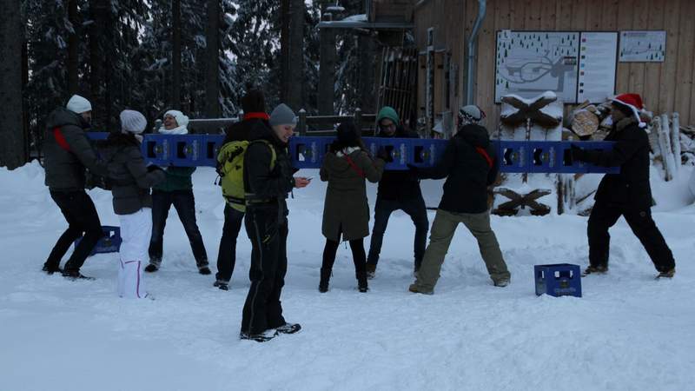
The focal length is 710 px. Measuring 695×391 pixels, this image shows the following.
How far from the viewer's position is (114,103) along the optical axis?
2794 centimetres

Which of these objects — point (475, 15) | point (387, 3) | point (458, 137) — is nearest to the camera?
point (458, 137)

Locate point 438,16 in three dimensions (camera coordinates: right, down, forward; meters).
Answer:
(1.99, -3.91, 15.48)

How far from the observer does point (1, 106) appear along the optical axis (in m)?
13.6

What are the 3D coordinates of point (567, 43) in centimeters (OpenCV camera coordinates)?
(397, -275, 1273)

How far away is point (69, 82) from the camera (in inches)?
883

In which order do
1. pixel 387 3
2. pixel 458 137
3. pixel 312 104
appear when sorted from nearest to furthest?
pixel 458 137 → pixel 387 3 → pixel 312 104

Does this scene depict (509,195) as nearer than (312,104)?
Yes

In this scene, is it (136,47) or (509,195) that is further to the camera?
(136,47)

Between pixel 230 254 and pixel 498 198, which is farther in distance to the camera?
pixel 498 198

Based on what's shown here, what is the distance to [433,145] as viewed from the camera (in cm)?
768

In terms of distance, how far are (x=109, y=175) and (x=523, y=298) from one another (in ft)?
12.7

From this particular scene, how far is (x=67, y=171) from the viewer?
6.96 m

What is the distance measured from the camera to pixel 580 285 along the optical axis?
21.5 ft

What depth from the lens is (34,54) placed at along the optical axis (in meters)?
26.1

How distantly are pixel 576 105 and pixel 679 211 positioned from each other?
9.69ft

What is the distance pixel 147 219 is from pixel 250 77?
2943cm

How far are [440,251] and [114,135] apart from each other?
3.23m

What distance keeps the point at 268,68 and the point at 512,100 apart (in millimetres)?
25322

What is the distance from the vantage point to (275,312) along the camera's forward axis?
214 inches

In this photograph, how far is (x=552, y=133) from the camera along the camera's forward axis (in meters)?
11.6

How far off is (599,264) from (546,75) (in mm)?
6088

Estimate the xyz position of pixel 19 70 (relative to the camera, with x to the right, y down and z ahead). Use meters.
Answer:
(-6.41, -2.44, 13.81)
